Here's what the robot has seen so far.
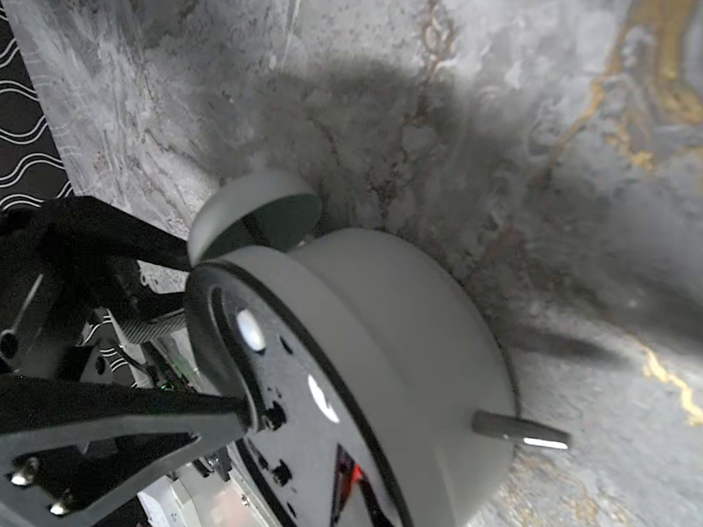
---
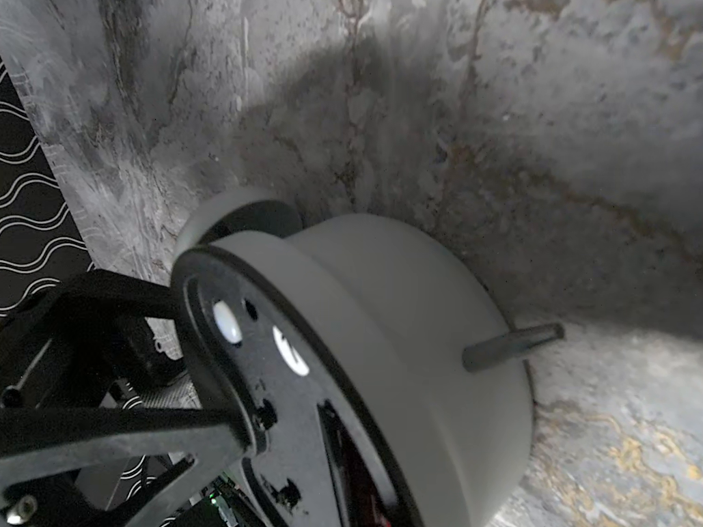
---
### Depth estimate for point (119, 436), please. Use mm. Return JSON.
{"result_mm": 128}

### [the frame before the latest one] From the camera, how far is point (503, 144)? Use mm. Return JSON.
{"result_mm": 107}

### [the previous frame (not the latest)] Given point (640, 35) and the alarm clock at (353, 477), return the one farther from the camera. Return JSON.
{"result": "alarm clock at (353, 477)"}

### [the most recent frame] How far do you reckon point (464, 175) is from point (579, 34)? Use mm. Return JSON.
{"result_mm": 37}

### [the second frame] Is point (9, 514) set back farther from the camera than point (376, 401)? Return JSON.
{"result": true}

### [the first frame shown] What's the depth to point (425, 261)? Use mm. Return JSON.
{"result_mm": 133}

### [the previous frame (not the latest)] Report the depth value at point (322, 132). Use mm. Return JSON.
{"result_mm": 158}

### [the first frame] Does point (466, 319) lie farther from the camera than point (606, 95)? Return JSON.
{"result": true}

